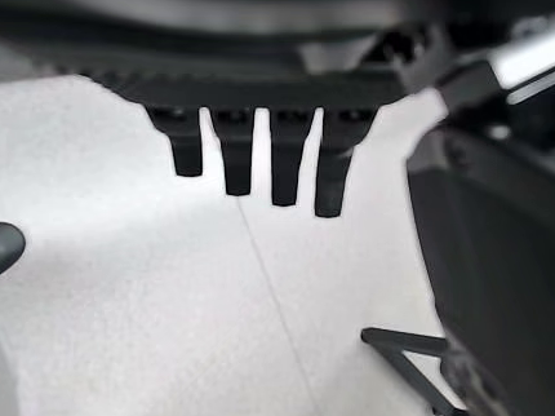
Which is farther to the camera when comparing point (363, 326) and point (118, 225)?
point (363, 326)

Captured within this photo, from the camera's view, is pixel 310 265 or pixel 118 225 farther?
pixel 310 265

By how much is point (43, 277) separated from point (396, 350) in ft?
2.074

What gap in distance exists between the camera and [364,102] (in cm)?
8.0

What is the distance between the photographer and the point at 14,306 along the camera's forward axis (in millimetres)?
491

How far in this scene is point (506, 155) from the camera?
0.069 meters

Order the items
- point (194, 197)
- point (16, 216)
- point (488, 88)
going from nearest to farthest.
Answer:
point (488, 88) → point (16, 216) → point (194, 197)

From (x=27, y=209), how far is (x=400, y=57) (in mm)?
572

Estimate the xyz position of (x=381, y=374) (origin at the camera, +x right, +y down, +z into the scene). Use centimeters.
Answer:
(21.9, 35.0, 82.7)

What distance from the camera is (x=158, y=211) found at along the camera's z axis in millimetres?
612

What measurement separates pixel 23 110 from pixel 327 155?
560 millimetres

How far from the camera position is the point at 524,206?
69 millimetres

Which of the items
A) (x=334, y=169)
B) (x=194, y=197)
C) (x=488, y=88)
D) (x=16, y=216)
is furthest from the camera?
(x=194, y=197)

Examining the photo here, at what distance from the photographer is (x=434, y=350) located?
67.6 cm

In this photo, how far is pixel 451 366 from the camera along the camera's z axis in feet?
0.321

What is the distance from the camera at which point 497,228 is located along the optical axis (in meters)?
0.075

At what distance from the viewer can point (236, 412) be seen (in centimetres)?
63.0

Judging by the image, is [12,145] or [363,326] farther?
[363,326]

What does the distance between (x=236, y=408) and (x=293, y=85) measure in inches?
26.13

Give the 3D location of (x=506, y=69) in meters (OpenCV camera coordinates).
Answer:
(0.037, -0.023, 0.068)

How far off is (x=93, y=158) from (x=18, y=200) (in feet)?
0.379

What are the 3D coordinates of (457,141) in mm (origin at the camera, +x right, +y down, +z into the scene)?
(33, -12, 74)

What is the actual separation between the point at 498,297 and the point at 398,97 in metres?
0.043
